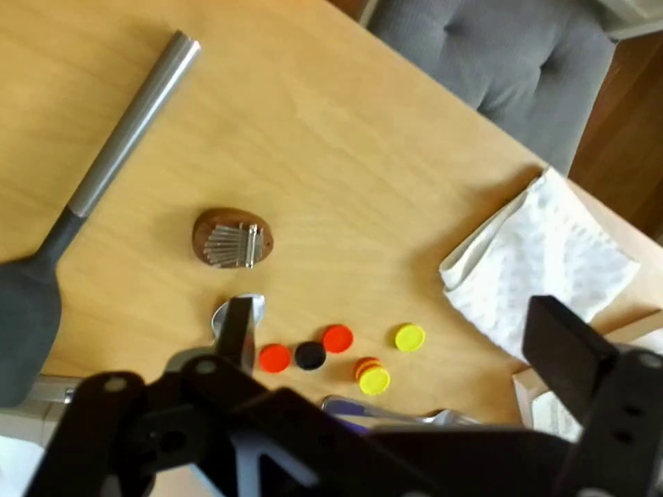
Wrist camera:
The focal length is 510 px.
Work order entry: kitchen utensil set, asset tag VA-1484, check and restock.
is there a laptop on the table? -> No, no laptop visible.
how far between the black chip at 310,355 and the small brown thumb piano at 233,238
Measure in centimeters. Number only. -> 16
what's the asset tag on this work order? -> VA-1484
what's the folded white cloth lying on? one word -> Table
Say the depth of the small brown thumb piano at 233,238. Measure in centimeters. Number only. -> 42
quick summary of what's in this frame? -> A wrist-camera view of a light wooden table with a spatula, a small thumb piano, colored discs, some cutlery and a folded white cloth, with a gray cushioned chair beside it.
